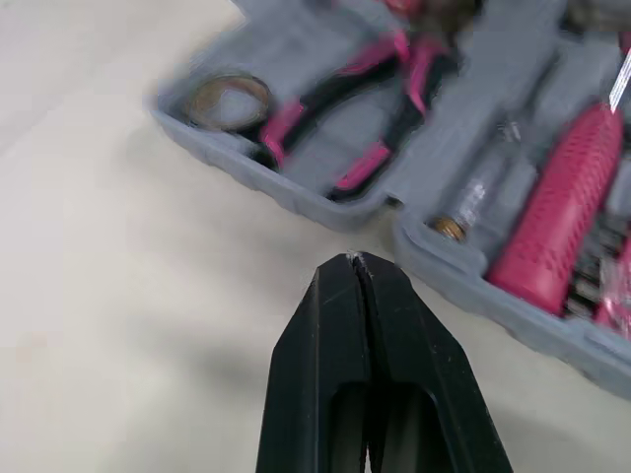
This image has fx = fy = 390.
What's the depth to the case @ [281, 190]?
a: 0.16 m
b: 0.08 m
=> a: 0.16 m
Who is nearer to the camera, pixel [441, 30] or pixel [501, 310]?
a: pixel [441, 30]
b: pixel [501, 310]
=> b: pixel [501, 310]
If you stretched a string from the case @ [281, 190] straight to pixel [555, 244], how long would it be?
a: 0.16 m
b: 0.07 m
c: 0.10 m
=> c: 0.10 m
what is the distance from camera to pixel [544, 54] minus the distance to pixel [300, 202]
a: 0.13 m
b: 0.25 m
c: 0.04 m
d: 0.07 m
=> c: 0.04 m
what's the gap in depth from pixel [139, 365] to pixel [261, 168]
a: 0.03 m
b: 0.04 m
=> a: 0.03 m
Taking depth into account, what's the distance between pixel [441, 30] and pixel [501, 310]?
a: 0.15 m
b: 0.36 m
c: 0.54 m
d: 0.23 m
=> a: 0.15 m
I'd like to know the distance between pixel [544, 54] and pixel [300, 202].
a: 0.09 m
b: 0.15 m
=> b: 0.15 m
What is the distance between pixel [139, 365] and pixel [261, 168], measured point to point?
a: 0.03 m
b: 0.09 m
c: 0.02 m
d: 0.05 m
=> b: 0.09 m
